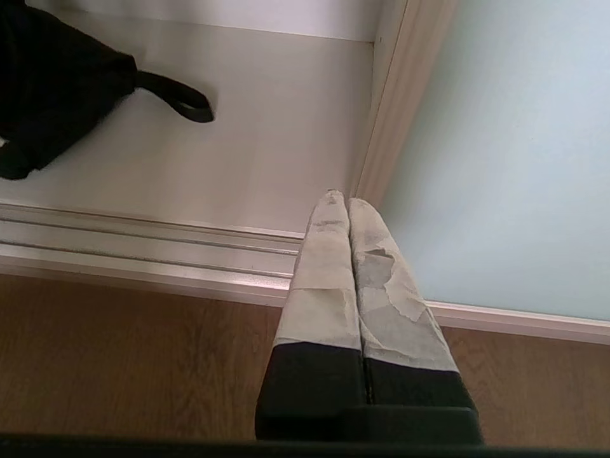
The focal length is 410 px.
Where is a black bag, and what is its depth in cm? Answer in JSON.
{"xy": [38, 83], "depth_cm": 67.9}
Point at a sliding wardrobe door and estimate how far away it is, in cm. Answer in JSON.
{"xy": [565, 159], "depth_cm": 28.8}
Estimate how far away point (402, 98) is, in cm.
25.0
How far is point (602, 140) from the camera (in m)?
0.268
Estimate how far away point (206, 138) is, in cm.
74.8
